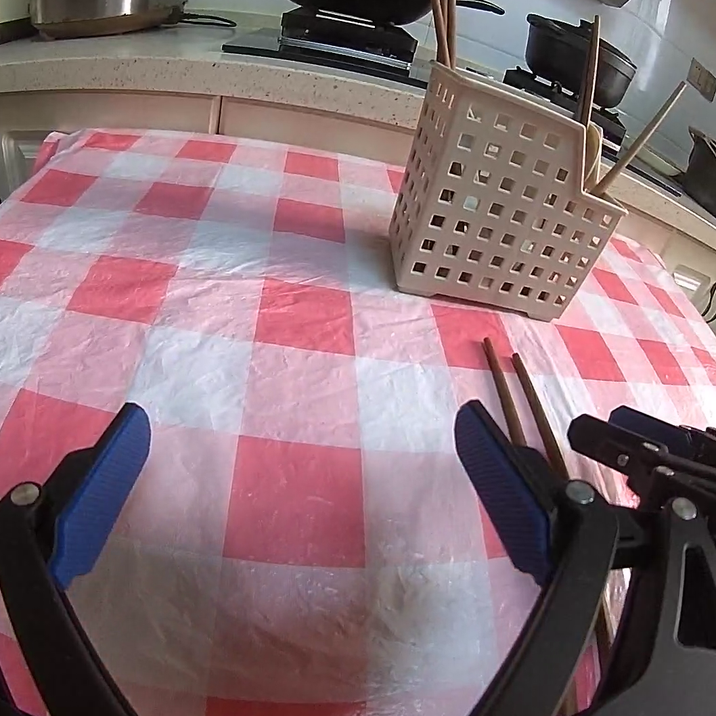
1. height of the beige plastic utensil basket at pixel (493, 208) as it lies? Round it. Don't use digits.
Fourteen centimetres
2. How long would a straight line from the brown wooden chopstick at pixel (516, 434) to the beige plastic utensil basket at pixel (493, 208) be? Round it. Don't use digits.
Thirteen centimetres
